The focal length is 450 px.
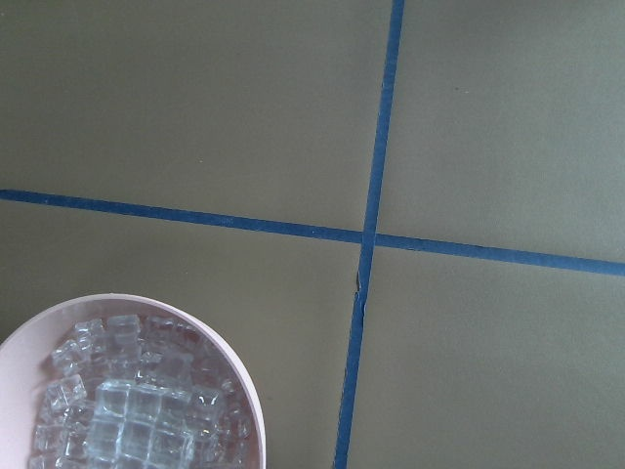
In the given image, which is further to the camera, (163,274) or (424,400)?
(163,274)

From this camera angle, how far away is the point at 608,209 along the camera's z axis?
35.9 cm

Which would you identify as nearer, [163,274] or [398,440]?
[398,440]

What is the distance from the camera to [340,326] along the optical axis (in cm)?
37.0

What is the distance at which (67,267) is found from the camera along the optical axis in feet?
1.31

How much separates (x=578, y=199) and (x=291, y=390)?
0.913ft

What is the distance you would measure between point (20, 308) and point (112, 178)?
141 millimetres

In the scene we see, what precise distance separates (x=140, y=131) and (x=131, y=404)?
0.757 ft

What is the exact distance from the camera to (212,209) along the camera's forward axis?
39.2cm

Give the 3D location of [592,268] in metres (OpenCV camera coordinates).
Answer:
(0.220, 0.028, 0.357)

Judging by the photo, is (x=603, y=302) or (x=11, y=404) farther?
(x=603, y=302)

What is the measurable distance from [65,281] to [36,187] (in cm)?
9.2

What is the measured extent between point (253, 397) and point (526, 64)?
1.113 ft

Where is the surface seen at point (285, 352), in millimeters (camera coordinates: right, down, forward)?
(-23, 98, 372)

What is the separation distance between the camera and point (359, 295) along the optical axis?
1.219ft

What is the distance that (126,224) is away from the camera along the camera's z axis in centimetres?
39.8

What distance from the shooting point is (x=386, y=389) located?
362 millimetres

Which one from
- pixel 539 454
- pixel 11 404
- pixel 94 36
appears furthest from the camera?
pixel 94 36

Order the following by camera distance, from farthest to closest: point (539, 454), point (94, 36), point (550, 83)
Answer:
point (94, 36) → point (550, 83) → point (539, 454)

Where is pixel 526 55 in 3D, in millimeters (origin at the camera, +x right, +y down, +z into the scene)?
(179, -149, 378)

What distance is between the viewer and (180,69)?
40.9cm

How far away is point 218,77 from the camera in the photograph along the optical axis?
40.4 cm

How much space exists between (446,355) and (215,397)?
0.595 feet
